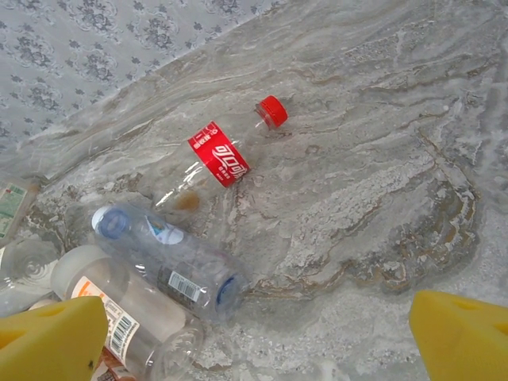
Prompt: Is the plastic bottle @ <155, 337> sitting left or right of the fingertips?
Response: left

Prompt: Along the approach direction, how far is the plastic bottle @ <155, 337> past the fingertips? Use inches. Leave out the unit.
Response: 3.7

